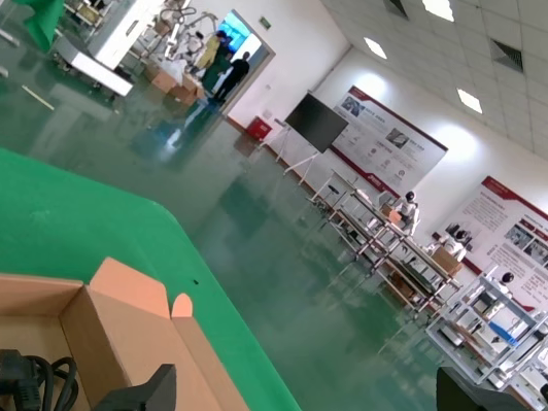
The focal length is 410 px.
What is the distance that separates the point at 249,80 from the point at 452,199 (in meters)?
3.230

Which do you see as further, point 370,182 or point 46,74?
point 370,182

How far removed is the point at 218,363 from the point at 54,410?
0.877ft

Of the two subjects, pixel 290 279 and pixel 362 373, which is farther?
pixel 290 279

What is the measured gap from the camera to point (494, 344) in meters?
3.825

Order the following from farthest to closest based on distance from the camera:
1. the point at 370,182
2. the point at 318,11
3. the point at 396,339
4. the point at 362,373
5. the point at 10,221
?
the point at 318,11 → the point at 370,182 → the point at 396,339 → the point at 362,373 → the point at 10,221

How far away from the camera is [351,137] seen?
570.3cm

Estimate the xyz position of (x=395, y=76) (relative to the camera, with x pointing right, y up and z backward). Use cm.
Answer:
(173.9, 184.8, -574.3)

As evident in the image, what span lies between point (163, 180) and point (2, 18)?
2012mm

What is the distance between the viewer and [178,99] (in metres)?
5.194

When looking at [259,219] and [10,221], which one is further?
[259,219]

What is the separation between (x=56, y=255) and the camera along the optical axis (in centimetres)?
53.6

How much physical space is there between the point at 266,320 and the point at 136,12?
2.576m

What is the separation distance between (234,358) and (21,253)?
1.045ft

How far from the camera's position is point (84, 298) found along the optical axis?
444mm

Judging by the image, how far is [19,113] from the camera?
2325 mm

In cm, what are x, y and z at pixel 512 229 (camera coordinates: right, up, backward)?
(262.4, -25.9, -428.3)

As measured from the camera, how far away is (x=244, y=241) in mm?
2941

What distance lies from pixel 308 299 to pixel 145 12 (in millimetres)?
2556

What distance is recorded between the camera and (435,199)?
4861 millimetres

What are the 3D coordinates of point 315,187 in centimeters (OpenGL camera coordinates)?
(59.6, 24.7, -573.0)

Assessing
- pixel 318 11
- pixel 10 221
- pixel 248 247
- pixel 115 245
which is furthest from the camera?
pixel 318 11

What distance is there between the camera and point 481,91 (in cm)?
444.1
